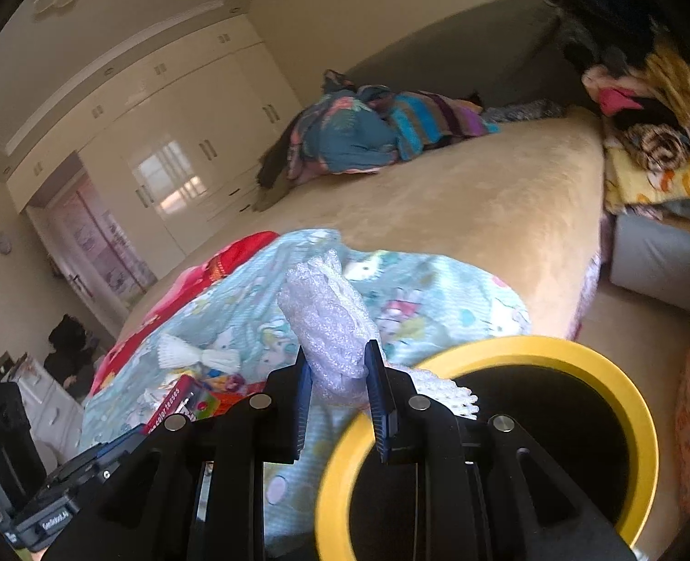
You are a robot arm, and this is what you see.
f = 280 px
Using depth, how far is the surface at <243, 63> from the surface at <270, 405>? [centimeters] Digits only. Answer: 348.0
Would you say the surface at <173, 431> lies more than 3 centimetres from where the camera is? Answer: yes
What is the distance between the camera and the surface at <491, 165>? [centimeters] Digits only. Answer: 61.4
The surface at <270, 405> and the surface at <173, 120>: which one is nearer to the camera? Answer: surface at <270, 405>
